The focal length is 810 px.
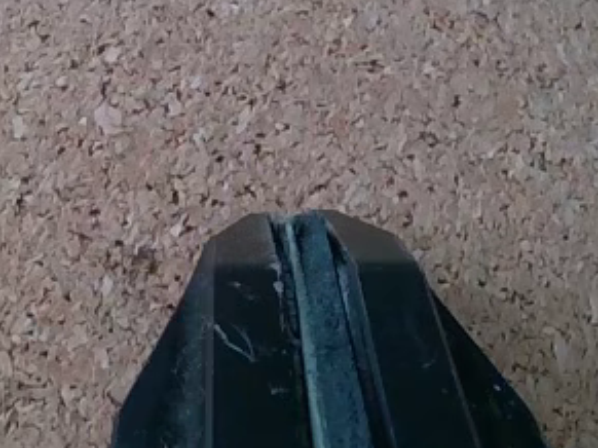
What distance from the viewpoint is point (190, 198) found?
0.357 feet

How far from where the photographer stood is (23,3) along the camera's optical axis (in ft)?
0.383

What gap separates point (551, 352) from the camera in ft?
0.354

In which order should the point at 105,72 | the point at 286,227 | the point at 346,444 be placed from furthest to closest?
1. the point at 105,72
2. the point at 286,227
3. the point at 346,444

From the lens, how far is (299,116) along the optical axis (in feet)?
0.379

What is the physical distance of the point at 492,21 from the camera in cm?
12.6

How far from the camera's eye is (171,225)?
107 mm

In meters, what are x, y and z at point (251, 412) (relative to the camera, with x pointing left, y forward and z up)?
(0.004, 0.064, -0.015)

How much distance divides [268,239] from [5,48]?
0.053 metres

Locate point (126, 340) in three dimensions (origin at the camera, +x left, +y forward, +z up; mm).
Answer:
(21, 100, -14)

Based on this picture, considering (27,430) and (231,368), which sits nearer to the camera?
(231,368)

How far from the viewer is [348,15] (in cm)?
12.3

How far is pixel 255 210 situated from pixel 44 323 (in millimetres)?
31

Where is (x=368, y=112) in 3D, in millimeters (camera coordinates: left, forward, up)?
(-10, 117, 16)

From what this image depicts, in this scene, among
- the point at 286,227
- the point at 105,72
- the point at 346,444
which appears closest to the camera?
the point at 346,444

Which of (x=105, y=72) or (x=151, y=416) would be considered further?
(x=105, y=72)

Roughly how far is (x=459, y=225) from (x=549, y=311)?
0.016 meters

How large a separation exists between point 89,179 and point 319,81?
0.036 meters

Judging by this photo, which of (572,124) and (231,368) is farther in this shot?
(572,124)

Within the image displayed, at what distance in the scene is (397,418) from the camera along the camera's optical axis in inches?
2.52

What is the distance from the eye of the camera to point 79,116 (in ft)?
0.365

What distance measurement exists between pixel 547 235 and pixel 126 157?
0.058 metres

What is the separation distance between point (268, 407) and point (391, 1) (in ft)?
0.261
